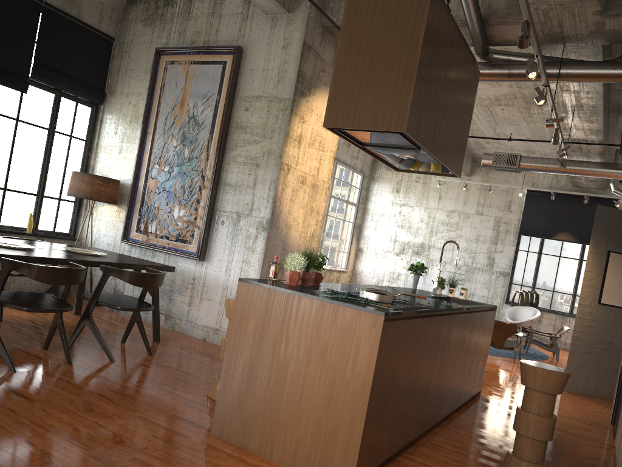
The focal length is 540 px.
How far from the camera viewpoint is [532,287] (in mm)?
16110

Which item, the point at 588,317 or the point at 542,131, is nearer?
the point at 588,317

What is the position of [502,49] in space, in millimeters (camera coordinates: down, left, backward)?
(-3234, -3082, -8657)

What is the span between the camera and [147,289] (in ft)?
21.2

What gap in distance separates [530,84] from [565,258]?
7.47 metres

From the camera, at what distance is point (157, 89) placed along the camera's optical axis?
8.42 meters

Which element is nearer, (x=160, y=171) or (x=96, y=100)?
(x=160, y=171)

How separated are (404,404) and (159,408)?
2084 millimetres

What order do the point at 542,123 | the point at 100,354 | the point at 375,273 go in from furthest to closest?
the point at 375,273
the point at 542,123
the point at 100,354

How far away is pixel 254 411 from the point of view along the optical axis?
13.4 feet

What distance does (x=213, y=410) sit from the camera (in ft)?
15.9

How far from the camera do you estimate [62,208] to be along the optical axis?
347 inches

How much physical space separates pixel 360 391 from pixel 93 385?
2634mm

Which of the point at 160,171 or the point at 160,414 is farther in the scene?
the point at 160,171

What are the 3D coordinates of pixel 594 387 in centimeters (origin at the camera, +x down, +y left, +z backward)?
(227, -473, -899)

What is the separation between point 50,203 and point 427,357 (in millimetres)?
6692

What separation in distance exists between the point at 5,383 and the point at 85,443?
52.8 inches

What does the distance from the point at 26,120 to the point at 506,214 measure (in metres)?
13.3

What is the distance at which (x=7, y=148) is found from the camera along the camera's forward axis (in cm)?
788

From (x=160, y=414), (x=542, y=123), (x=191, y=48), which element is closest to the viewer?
(x=160, y=414)

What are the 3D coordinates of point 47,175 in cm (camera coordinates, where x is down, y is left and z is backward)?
(-119, 415, -847)

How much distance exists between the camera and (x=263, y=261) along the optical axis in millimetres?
7310

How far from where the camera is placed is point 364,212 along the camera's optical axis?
18812 mm
